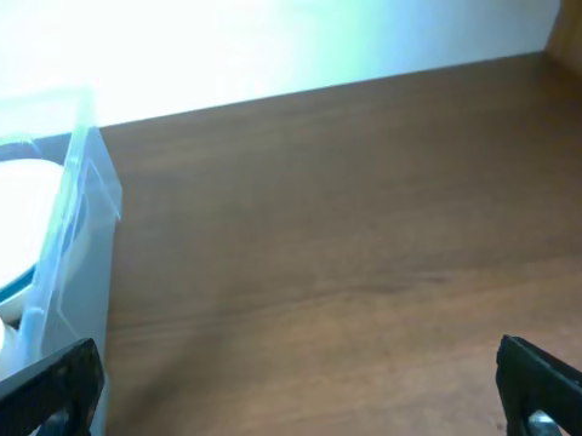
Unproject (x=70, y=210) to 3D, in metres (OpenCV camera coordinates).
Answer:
(-0.177, -0.006, 0.314)

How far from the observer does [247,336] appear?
0.360 meters

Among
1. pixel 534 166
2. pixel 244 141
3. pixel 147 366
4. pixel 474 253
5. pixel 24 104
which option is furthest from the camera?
pixel 244 141

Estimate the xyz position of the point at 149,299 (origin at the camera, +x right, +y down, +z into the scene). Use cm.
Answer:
(-14.3, 8.3, 39.7)

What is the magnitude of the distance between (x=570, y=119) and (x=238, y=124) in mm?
477

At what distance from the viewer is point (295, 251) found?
424 millimetres

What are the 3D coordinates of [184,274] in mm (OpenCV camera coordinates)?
(-112, 60, 417)

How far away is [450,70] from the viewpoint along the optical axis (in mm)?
673

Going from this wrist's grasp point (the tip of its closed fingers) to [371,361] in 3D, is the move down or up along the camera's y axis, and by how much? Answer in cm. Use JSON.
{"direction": "down", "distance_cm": 8.6}

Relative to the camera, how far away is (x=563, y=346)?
324 mm

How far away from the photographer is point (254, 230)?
452 millimetres

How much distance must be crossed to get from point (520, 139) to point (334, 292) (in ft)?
1.142

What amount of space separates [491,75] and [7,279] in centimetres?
73.8

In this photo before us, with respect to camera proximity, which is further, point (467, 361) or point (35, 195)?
point (35, 195)

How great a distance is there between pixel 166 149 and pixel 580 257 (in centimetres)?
52.9

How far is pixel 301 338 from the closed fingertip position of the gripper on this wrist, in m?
0.268

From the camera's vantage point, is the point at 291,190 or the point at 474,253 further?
the point at 291,190

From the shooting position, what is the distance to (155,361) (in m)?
0.350

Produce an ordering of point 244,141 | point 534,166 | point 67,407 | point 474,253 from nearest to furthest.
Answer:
point 67,407 < point 474,253 < point 534,166 < point 244,141

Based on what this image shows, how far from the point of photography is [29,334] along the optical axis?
22.6 cm

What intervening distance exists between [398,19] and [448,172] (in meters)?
0.286

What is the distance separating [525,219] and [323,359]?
0.886 ft

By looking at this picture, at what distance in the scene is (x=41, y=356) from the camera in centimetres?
22.5

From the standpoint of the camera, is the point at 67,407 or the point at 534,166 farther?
the point at 534,166

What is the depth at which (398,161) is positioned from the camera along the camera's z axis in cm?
51.5

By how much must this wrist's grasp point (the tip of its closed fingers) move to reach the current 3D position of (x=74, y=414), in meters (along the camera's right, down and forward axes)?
(-0.047, 0.008, -0.010)

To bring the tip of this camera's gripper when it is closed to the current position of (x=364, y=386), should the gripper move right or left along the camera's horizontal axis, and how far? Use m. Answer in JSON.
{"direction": "right", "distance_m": 0.060}
